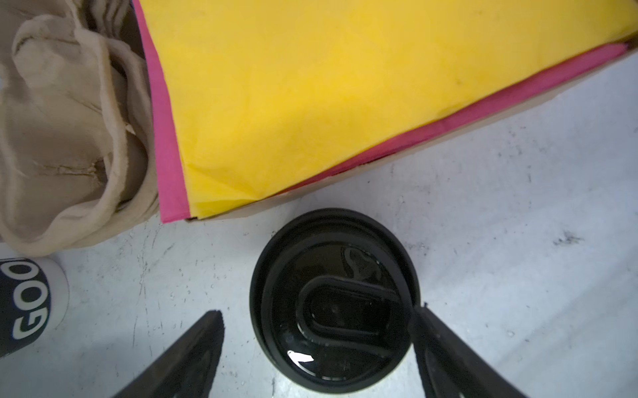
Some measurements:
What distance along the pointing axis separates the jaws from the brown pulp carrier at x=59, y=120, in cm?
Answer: 8.7 centimetres
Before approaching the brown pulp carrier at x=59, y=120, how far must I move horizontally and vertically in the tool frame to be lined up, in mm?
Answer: 169 millimetres left, then 63 millimetres up
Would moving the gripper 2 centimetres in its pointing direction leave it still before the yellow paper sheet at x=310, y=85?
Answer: Yes
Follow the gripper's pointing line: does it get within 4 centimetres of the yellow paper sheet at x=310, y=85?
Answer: No
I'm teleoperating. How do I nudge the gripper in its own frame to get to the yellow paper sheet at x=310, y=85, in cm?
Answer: 0.3 centimetres left, then 8.4 centimetres up, then 5.0 centimetres forward
